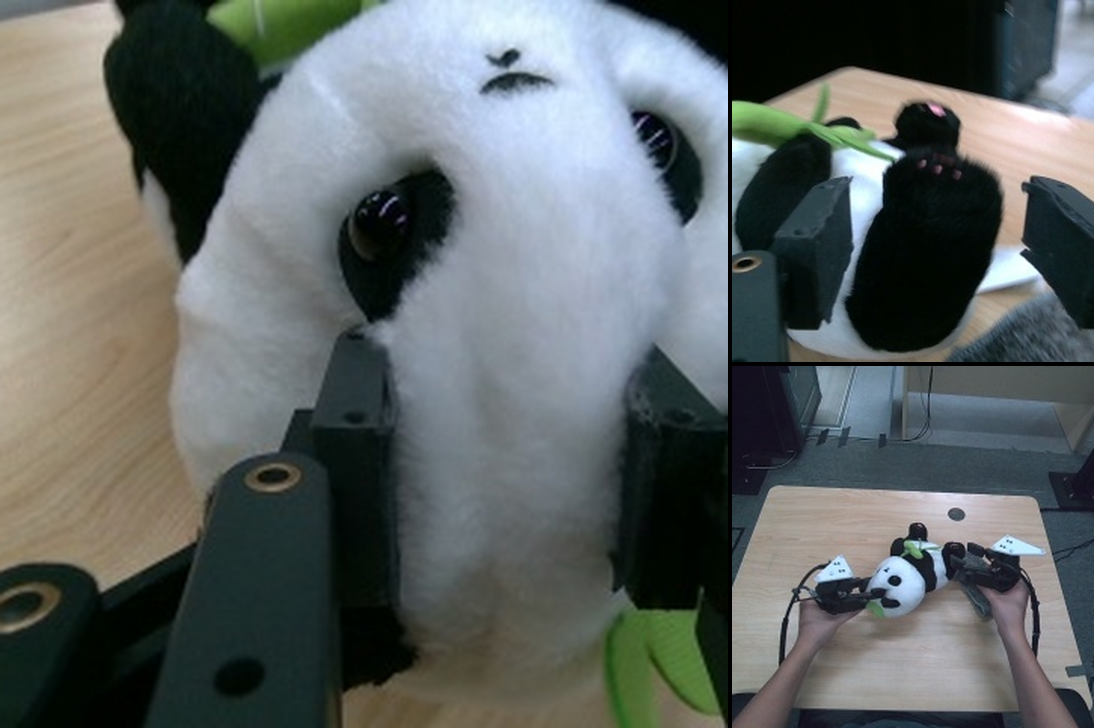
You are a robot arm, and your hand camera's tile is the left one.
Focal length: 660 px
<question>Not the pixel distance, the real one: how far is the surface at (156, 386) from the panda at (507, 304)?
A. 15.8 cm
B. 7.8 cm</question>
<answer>A</answer>
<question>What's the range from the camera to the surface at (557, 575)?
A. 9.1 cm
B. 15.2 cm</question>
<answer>A</answer>
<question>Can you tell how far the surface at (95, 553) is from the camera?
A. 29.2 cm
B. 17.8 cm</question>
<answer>B</answer>
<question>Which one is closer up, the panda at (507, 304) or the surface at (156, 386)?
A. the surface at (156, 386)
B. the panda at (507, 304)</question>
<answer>B</answer>
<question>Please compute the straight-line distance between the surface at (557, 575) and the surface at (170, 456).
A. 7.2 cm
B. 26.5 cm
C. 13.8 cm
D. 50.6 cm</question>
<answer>C</answer>
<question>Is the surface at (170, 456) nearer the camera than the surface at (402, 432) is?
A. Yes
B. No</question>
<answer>B</answer>
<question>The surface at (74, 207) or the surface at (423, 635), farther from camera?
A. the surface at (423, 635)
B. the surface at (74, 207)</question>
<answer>B</answer>
